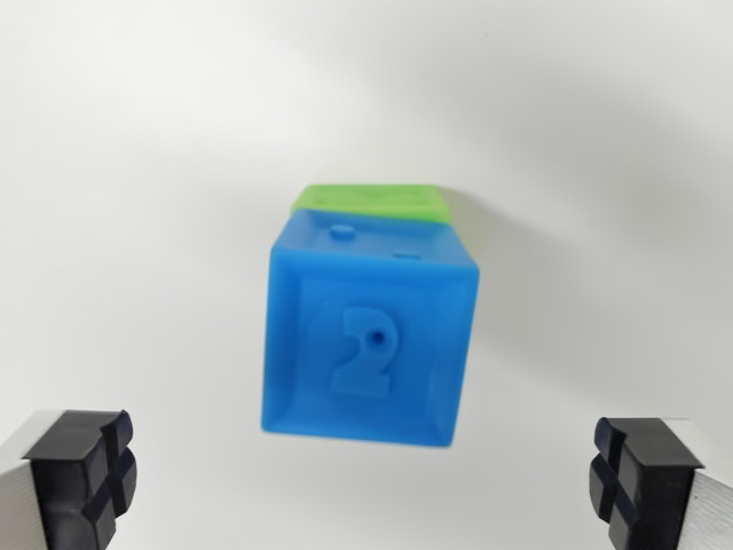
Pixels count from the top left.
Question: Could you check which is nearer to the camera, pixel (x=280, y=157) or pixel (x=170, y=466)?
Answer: Pixel (x=280, y=157).

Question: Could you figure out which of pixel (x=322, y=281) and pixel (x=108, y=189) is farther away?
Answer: Pixel (x=108, y=189).

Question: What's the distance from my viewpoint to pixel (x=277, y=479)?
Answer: 289 mm.

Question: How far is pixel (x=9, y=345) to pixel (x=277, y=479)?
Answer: 140 mm.

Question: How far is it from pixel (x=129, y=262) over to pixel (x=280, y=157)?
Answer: 82 mm.

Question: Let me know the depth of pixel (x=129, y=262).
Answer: 257 mm.

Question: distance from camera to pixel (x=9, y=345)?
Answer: 269 mm.

